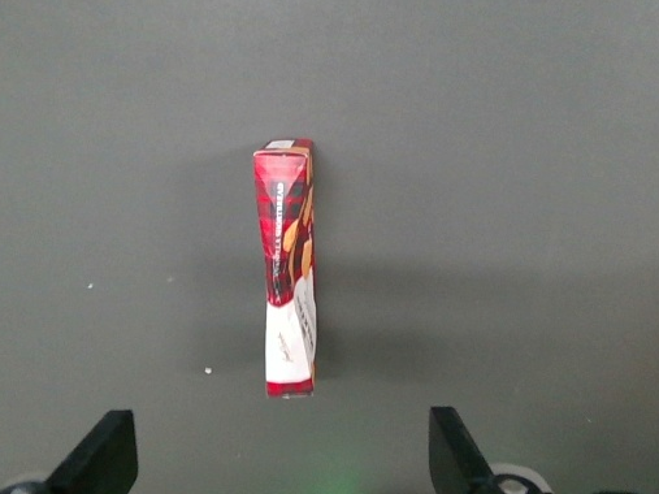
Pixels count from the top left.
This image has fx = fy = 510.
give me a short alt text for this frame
Slim snack carton on a grey surface, seen from above a robot gripper.

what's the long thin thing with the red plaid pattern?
a packaged snack box

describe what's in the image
A narrow red and white snack box lies on a plain grey surface, with two dark gripper fingers showing at the bottom edge.

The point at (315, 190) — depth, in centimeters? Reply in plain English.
From the viewpoint of this photo, the point at (315, 190) is 49.1 centimetres away.

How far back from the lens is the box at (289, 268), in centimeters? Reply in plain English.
Relative to the camera, the box at (289, 268) sits at a depth of 41.7 centimetres.

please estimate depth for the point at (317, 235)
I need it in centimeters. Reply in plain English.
The distance from the camera to the point at (317, 235) is 50.4 centimetres.

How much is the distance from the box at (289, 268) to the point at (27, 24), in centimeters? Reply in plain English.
The direct distance between the box at (289, 268) and the point at (27, 24) works out to 31.8 centimetres.

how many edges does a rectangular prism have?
12

